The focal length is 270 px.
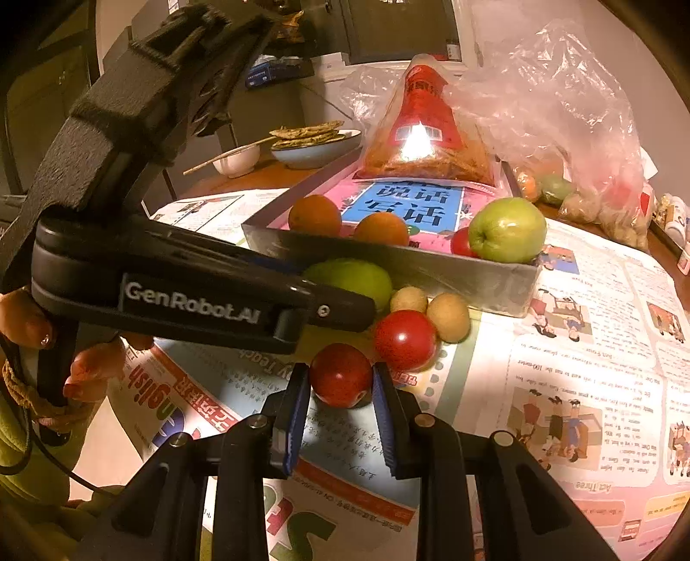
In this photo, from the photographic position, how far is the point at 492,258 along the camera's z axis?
12.7cm

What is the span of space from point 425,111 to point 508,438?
353 mm

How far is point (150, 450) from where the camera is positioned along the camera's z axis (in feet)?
0.361

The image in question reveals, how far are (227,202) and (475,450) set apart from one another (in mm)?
446

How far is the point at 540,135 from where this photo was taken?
201 mm

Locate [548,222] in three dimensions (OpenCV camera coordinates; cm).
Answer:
(23.3, -9.0, 22.2)

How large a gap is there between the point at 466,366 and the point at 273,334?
111 mm

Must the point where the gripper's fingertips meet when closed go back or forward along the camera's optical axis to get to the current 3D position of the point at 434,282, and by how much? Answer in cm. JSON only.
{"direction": "forward", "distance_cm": 2.7}

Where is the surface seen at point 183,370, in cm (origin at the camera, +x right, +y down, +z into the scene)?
(-10.8, 4.7, 15.3)

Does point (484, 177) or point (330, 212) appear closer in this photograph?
point (330, 212)

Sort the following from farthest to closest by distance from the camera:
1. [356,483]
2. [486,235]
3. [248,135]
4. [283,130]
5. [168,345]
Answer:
[248,135]
[283,130]
[168,345]
[486,235]
[356,483]

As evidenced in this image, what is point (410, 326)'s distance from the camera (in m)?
0.124

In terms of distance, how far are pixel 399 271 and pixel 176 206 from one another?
1.701ft

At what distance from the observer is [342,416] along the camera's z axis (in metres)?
0.123

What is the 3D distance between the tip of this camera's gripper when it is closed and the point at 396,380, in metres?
0.028

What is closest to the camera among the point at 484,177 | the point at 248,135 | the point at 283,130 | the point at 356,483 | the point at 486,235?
the point at 356,483

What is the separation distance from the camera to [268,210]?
23.2 cm

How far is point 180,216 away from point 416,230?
403 mm

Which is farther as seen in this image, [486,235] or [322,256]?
[322,256]

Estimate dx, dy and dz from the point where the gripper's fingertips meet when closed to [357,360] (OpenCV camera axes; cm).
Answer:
(0.6, -1.1, -1.7)

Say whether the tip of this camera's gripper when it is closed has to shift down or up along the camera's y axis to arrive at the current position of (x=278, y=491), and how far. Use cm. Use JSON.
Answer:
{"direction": "down", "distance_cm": 5.0}

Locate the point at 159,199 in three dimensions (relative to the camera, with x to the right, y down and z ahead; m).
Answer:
(-1.007, -0.563, 1.126)

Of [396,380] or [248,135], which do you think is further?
[248,135]

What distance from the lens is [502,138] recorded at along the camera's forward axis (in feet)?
0.803

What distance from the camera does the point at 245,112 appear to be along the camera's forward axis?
2.698 ft

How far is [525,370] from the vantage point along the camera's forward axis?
0.120 metres

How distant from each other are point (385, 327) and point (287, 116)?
1.354 m
